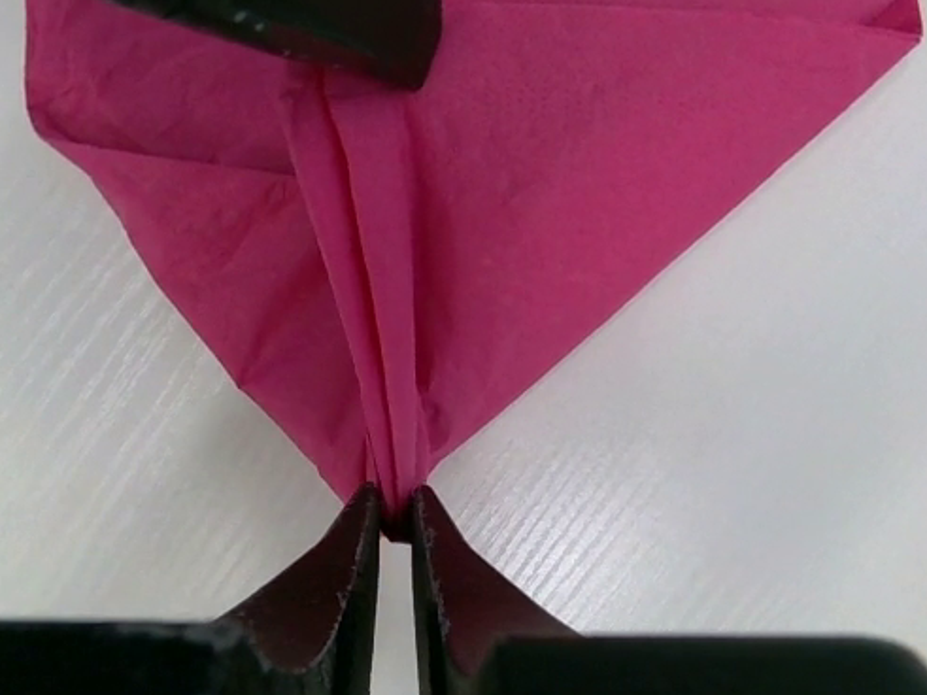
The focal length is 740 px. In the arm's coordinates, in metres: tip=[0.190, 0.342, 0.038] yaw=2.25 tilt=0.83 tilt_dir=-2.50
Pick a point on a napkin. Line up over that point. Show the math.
Napkin: at (386, 257)
Spot straight below the gripper: (393, 507)
Offset right in the picture ~ -0.001 m
Offset up in the picture ~ 0.051 m
Picture right, in the arm's axes = (cos(yaw), sin(yaw)) = (cos(2.25), sin(2.25)) = (-0.628, 0.778)
Picture up, in the arm's axes = (-sin(yaw), cos(yaw)) = (-0.778, -0.628)
Move = offset right * picture right + offset up * picture up = -0.001 * (-0.628, 0.778) + 0.051 * (-0.778, -0.628) = (-0.039, -0.033) m
Goal = tip + move = (0.190, 0.342) + (-0.039, -0.033) = (0.151, 0.309) m
Length of the move = sqrt((-0.039)**2 + (-0.033)**2) = 0.051 m
Already lined up (within 0.02 m)? 0.051 >= 0.02, so no
